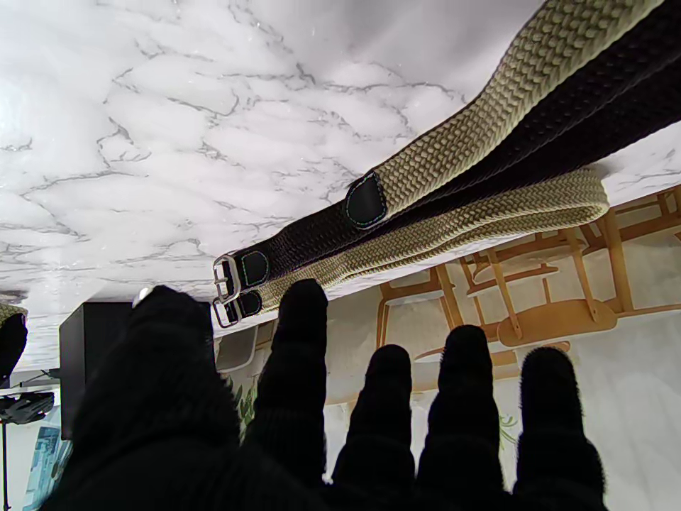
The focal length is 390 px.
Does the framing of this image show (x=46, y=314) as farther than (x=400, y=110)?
Yes

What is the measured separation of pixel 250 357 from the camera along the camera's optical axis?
1030 millimetres

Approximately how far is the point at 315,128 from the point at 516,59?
9.8cm

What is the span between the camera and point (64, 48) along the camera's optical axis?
5.53 inches

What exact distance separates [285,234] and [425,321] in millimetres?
473

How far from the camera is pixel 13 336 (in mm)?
361

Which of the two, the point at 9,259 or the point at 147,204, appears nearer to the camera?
the point at 147,204

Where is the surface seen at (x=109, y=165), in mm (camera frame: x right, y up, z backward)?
(-118, 46, -209)

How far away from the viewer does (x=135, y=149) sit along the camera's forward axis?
0.199 m

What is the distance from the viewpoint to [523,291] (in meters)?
0.641

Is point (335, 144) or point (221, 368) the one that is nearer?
point (335, 144)

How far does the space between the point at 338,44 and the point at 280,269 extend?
208mm

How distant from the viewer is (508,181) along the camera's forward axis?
0.232 metres

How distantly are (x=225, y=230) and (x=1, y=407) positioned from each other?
5.391 ft

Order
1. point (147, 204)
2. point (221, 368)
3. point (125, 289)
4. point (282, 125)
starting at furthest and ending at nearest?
point (221, 368), point (125, 289), point (147, 204), point (282, 125)

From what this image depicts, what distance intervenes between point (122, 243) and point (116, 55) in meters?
0.190

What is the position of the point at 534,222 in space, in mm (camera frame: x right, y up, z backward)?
(173, 29, -335)

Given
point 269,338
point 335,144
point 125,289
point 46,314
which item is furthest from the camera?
point 269,338

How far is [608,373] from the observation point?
546mm

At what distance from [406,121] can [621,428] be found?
581 mm

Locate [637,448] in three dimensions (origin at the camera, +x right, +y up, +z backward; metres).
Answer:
(0.419, -0.272, -0.502)

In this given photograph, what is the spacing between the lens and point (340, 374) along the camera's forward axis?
79.3 centimetres

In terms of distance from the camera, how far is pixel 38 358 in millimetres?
762
